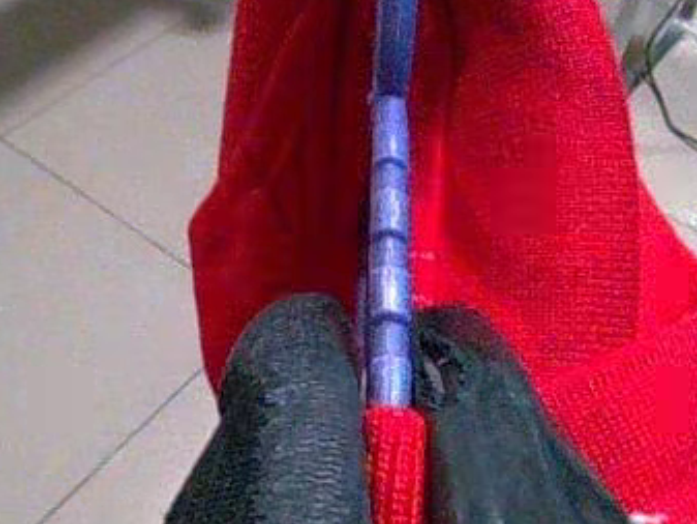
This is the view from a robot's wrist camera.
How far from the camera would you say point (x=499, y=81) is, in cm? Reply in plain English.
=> Looking through the camera, point (x=499, y=81) is about 12 centimeters away.
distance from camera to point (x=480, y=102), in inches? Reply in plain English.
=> The range from the camera to point (x=480, y=102) is 5 inches.
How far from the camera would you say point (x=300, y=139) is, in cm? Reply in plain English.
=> From where the picture was taken, point (x=300, y=139) is about 14 centimeters away.
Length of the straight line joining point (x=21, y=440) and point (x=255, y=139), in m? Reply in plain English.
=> The distance of point (x=21, y=440) from point (x=255, y=139) is about 0.91 meters.
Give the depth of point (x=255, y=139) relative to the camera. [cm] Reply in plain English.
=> From the lens, point (x=255, y=139) is about 14 centimeters away.
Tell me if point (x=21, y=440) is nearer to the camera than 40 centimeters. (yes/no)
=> No.
